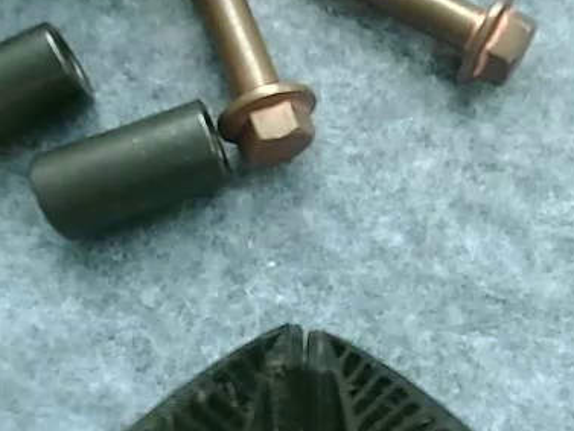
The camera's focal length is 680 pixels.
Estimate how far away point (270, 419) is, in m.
0.111
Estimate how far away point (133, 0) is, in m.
0.150
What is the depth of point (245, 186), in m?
0.143
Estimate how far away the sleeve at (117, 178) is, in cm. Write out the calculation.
True span ≈ 3.5 cm
Opposite edges: (40, 205), (219, 143)
Span in the image = √((219 - 40)² + (205 - 143)²) = 189 px
Distance = focal length × true span / span in the image = 680 × 3.5 / 189 = 12.6 cm
